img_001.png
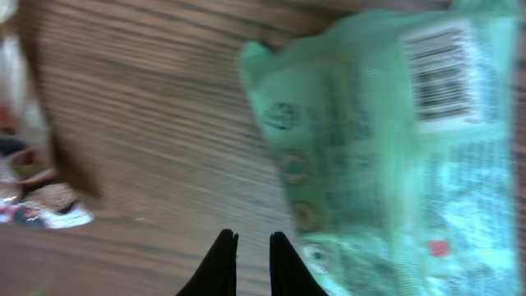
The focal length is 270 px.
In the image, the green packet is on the right.
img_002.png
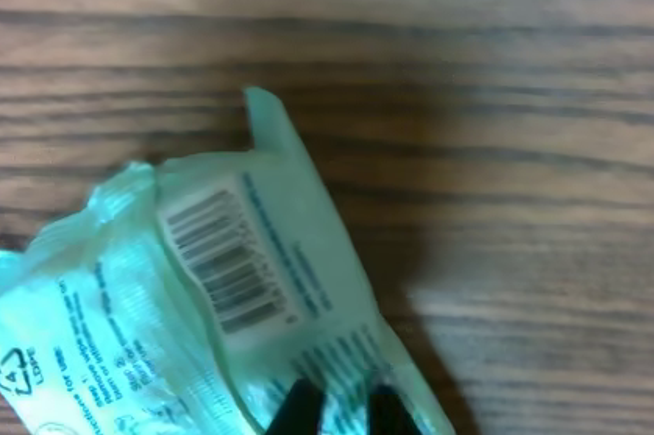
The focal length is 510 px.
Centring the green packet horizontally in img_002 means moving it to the right.
